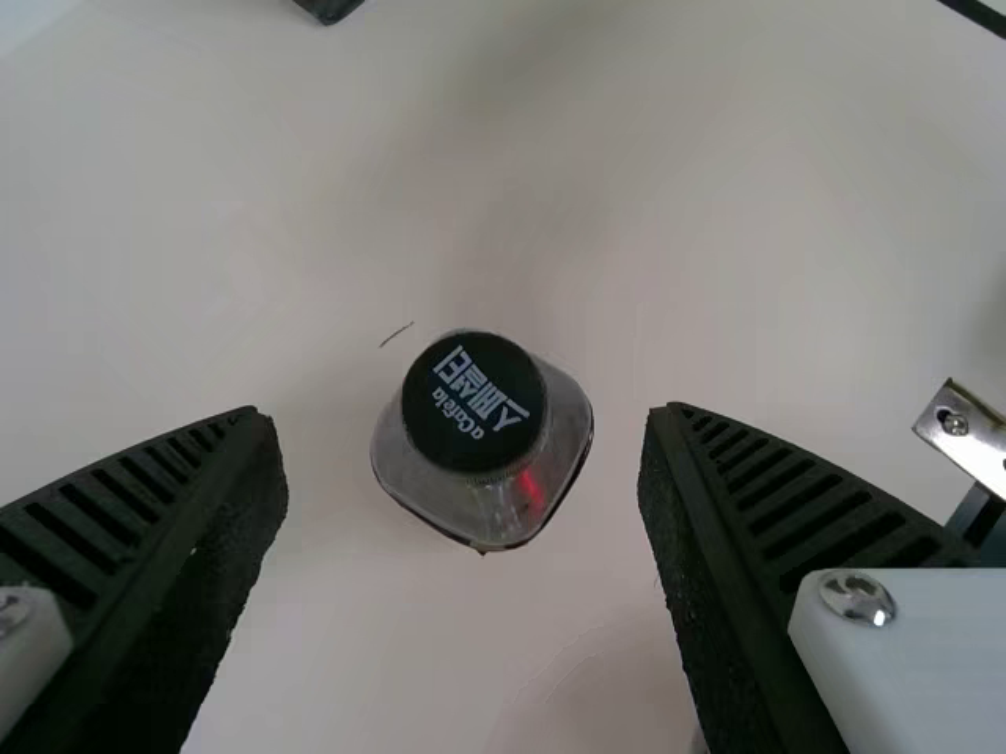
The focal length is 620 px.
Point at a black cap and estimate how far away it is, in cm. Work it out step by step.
Location: (473, 391)
Edges: (403, 402), (544, 402)
Size in the image = 544 - 403 = 141 px
Real size ≈ 3.5 cm
Depth = focal length * real size / size in the image = 620 * 3.5 / 141 = 15.4 cm
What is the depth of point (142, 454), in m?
0.10
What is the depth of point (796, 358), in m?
0.33
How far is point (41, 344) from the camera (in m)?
0.34
